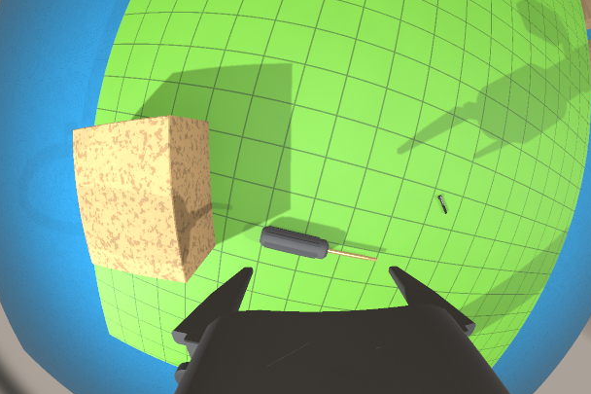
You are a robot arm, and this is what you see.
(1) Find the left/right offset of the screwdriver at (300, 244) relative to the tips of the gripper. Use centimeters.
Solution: Roughly 1.4 centimeters to the left for the screwdriver at (300, 244).
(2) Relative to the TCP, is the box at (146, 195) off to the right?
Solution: no
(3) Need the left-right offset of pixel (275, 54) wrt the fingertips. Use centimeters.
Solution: Maybe 3.8 centimeters to the left.
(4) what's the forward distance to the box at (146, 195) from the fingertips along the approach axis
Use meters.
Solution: Approx. 0.027 meters.
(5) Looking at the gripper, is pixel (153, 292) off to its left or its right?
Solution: Hmm, left.
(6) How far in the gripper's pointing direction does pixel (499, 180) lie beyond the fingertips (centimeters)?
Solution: About 10.8 centimeters, forward only.
